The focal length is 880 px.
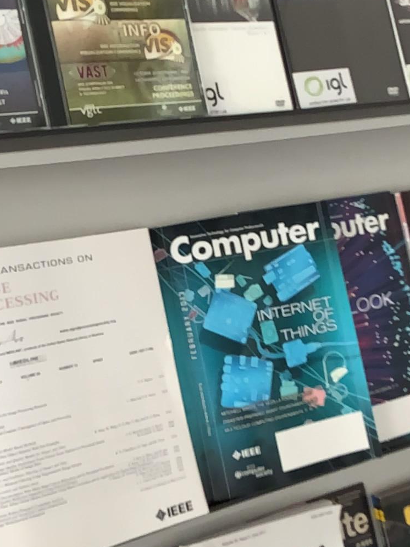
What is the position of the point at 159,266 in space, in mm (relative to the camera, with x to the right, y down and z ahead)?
(-46, -6, 866)

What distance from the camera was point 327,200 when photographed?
98 centimetres

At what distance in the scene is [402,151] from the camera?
3.43 ft

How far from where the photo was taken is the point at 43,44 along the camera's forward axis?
0.67 metres

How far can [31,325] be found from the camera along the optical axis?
2.54ft

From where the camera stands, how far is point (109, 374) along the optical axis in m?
0.81

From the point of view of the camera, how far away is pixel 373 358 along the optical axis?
37.8 inches

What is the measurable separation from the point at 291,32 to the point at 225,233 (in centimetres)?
21

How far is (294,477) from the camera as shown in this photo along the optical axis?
0.91 m

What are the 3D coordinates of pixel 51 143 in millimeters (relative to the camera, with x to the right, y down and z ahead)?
(-122, -103, 688)

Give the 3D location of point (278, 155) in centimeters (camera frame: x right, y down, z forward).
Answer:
(8, -13, 96)

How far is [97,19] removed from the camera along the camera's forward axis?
0.70m

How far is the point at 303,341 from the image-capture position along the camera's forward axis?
905 millimetres

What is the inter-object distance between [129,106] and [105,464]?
320 mm
